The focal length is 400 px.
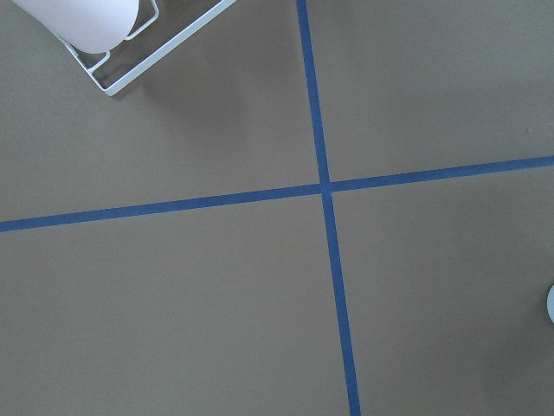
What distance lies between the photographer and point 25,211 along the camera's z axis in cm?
40.1

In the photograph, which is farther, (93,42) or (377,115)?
(377,115)

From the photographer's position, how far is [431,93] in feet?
1.319

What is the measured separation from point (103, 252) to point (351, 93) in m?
0.292

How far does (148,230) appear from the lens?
0.396 meters

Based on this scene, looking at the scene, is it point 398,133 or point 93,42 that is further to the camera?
point 398,133

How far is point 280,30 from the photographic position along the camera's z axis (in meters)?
0.411

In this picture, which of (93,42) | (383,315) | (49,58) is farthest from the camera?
(49,58)

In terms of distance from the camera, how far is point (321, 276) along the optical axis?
389 mm

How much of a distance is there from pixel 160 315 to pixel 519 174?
0.375m

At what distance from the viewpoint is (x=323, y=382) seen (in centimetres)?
38.0

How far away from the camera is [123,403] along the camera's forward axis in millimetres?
383

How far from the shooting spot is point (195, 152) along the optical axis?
0.402m

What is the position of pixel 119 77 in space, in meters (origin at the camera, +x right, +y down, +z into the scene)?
(-0.161, -0.135, 0.408)

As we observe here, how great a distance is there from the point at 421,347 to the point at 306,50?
31.1cm

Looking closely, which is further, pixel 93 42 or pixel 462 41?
pixel 462 41

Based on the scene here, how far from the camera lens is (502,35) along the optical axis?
40.6 centimetres

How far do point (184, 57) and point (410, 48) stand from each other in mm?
229

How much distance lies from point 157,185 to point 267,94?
0.143m

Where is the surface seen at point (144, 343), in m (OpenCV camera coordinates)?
(-0.128, 0.128, 0.387)

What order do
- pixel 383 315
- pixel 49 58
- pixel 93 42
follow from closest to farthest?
pixel 93 42, pixel 383 315, pixel 49 58

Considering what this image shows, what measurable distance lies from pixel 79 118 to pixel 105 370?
0.821 feet

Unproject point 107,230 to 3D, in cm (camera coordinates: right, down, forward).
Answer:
(-16.7, 2.0, 39.7)
